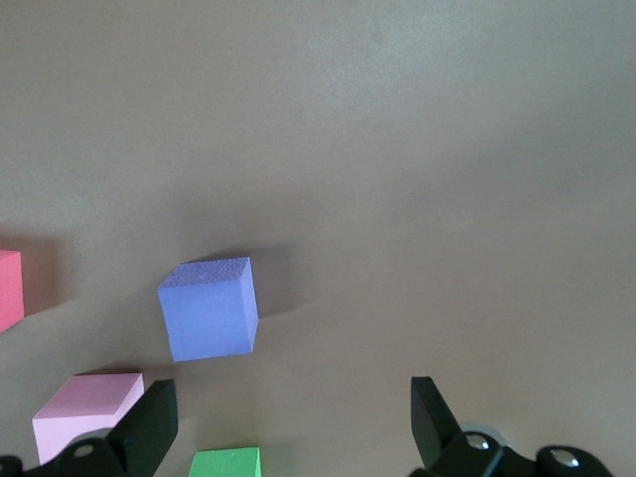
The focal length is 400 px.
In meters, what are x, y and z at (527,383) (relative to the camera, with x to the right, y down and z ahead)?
(0.209, 0.145, 0.392)

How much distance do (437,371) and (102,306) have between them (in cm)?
31.3

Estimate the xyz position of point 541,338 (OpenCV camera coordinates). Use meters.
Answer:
(0.217, 0.097, 0.381)

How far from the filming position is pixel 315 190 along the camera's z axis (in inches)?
13.15

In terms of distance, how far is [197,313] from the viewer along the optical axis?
0.953ft

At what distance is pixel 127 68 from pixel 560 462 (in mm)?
345

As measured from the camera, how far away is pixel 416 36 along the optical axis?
311mm

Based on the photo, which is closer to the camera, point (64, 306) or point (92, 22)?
point (92, 22)

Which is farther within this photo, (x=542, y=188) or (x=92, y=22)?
(x=542, y=188)

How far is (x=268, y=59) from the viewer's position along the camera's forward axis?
30.8 cm

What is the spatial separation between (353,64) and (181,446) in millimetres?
382

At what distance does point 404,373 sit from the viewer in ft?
1.247

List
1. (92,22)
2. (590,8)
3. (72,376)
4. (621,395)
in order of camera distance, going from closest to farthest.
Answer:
(92,22), (590,8), (72,376), (621,395)

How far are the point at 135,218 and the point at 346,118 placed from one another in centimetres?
19.2

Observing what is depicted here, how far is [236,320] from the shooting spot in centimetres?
29.4

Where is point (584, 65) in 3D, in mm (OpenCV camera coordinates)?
(219, -143, 324)

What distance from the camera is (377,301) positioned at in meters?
0.361

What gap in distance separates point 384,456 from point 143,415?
13.67 inches

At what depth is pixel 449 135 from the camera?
0.330 meters

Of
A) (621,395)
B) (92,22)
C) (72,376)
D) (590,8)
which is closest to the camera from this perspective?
(92,22)

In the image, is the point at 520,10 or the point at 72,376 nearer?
the point at 520,10

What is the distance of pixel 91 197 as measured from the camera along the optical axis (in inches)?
12.74

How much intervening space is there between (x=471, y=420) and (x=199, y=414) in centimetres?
27.0
